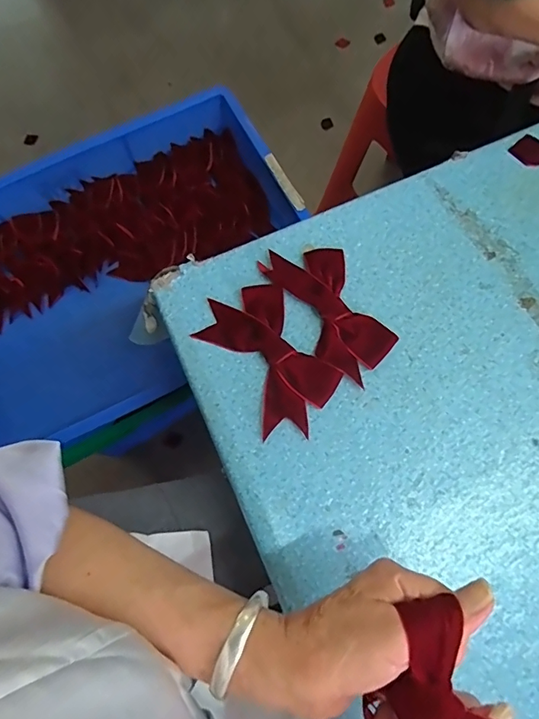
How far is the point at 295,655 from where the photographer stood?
0.251m

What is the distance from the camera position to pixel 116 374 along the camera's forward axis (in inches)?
27.42

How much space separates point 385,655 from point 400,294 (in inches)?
11.66

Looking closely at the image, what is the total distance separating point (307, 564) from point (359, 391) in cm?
14.9

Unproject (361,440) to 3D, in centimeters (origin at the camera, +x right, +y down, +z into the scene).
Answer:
(7.8, 7.0, 39.8)

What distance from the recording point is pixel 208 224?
692 millimetres

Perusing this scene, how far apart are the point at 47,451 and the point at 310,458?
0.203 metres

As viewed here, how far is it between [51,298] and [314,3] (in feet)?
4.393

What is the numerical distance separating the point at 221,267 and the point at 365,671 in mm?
335

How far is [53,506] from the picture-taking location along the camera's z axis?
0.284m

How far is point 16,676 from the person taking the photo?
0.612ft

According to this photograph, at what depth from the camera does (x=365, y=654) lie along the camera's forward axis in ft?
0.791

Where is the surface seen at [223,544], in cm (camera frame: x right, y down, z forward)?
(-4.6, 18.1, 45.5)

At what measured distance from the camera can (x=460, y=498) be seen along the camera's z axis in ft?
1.255

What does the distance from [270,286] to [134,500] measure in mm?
265

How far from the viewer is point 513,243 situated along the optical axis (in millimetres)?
446

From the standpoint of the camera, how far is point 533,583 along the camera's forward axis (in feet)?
1.189

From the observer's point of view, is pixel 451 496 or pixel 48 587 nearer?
pixel 48 587

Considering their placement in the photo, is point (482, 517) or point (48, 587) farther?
point (482, 517)

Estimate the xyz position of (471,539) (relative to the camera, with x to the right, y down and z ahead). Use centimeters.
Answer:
(16.2, 14.4, 37.3)

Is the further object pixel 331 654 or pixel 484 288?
pixel 484 288

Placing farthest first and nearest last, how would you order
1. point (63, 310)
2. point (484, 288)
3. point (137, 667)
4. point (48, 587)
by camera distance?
point (63, 310) > point (484, 288) > point (48, 587) > point (137, 667)

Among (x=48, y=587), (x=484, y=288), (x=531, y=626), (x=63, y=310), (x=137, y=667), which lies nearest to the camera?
(x=137, y=667)
